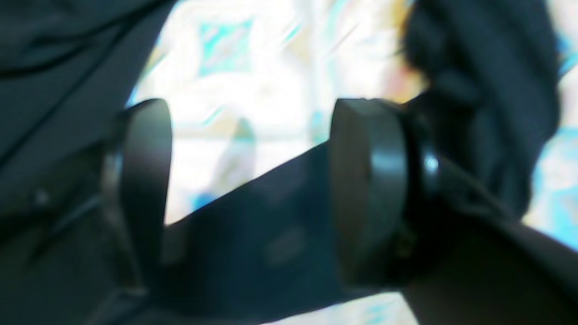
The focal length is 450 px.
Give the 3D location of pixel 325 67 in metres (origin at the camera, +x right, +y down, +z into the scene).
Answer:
(0.015, -0.040, 0.192)

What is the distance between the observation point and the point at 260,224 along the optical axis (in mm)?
198

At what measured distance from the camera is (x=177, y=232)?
205 mm

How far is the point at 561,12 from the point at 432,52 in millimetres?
54

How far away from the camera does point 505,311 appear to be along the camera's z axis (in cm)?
7.0

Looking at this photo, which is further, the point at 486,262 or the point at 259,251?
the point at 259,251

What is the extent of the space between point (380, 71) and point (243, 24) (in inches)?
2.42

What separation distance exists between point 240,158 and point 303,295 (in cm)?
6.5

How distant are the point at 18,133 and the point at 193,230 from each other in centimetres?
9.0

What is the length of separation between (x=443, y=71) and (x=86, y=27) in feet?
0.50

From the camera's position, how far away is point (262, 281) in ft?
0.65

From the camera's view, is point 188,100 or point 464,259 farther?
point 188,100

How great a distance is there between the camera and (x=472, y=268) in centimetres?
7.7

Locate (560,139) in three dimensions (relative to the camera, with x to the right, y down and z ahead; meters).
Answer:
(0.111, -0.009, 0.191)

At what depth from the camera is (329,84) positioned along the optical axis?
193 mm

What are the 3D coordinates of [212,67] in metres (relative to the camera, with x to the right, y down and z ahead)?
(-0.034, -0.042, 0.196)

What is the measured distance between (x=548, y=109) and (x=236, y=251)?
0.464 ft

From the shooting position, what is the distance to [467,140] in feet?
0.60

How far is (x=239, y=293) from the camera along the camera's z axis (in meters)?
0.20

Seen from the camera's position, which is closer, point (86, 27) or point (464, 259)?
point (464, 259)

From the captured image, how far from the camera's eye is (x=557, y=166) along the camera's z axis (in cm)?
19.2
